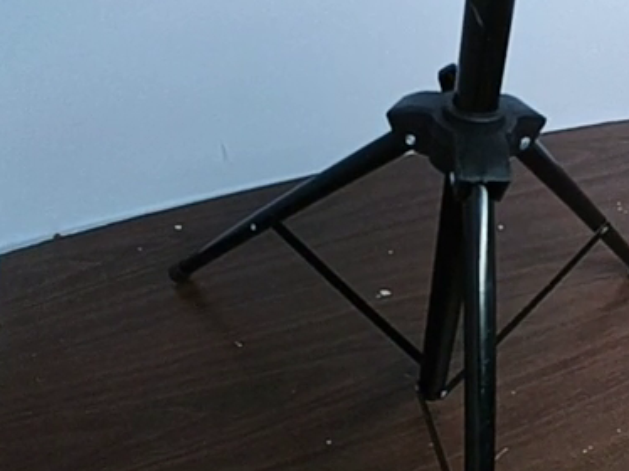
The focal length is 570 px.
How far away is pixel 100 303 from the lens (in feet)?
1.57

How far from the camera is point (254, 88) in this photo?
0.52 metres

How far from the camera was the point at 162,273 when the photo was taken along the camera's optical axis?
19.70 inches

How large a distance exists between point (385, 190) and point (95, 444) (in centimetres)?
35.8

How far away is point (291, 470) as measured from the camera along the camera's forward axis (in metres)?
0.36

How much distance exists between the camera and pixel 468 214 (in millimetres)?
216

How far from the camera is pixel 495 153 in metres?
0.21

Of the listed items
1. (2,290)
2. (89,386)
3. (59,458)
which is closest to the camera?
(59,458)

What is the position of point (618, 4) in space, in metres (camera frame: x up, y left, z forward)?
(0.271, -0.335, 0.542)

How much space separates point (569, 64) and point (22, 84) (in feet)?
1.87

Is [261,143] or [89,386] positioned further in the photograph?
[261,143]

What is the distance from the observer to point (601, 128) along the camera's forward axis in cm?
63.6

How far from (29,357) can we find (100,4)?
0.985ft

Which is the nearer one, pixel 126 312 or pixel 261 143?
pixel 126 312

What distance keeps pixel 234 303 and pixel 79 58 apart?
0.838ft

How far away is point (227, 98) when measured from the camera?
523mm

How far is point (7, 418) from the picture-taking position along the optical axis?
39.8 centimetres

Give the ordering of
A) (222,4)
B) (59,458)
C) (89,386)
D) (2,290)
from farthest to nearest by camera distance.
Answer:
(2,290) > (222,4) > (89,386) > (59,458)

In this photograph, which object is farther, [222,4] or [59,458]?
[222,4]

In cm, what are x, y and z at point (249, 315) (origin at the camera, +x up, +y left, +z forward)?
(-6.5, 5.3, 45.8)

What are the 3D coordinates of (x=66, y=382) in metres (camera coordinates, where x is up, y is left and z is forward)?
(-0.114, 0.204, 0.420)

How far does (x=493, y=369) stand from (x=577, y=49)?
0.50 m

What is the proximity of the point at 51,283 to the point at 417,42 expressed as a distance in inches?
16.58
